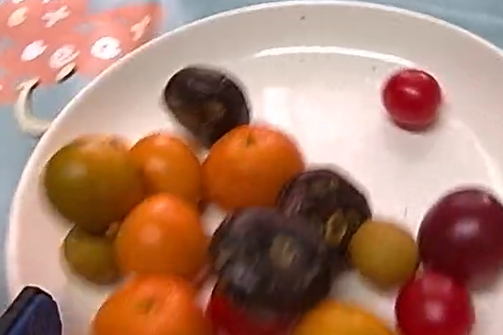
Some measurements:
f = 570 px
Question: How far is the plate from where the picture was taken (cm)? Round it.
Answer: 28

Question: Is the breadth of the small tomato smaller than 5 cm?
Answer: Yes.

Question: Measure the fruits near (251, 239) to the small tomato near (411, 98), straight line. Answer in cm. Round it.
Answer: 12

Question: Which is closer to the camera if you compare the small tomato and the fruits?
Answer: fruits

